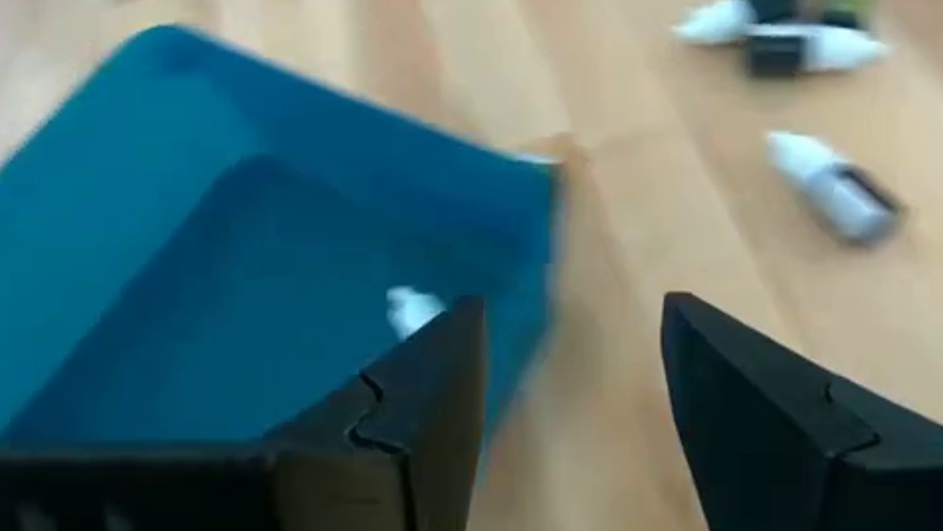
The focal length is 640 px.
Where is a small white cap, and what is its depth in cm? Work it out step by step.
Location: (718, 22)
Edge pixels: (682, 37), (751, 12)
Size in pixels = √((751 - 682)² + (37 - 12)²) = 73 px
True size ≈ 2.8 cm
Distance = focal length × true size / size in pixels = 640 × 2.8 / 73 = 24.5 cm
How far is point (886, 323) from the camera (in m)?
0.201
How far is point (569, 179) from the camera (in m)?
0.249
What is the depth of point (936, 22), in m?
0.252
